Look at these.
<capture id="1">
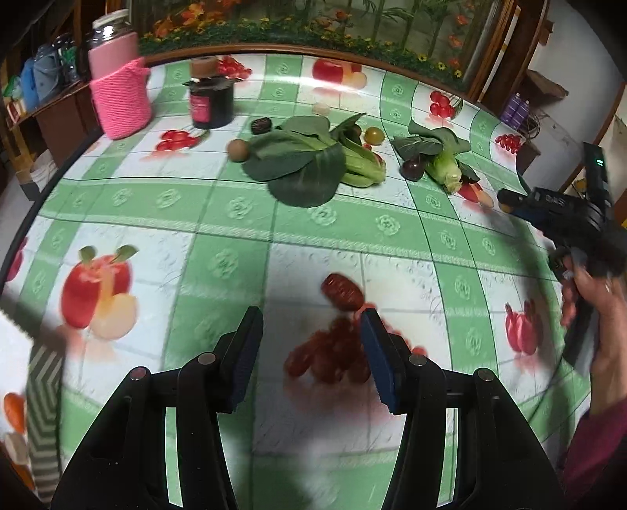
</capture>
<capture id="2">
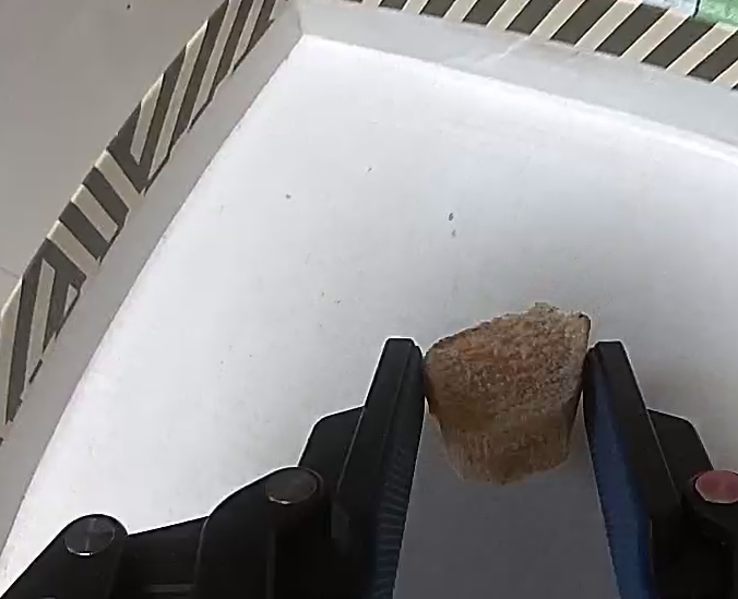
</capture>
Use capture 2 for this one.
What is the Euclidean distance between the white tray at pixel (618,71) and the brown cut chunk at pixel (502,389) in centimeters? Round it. Approx. 10 cm
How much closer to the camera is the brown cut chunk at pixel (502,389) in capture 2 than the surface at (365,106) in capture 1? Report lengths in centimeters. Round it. 22 cm
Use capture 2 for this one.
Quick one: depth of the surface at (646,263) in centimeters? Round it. Approx. 15 cm
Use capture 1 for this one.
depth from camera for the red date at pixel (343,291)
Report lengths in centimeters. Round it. Approx. 15 cm
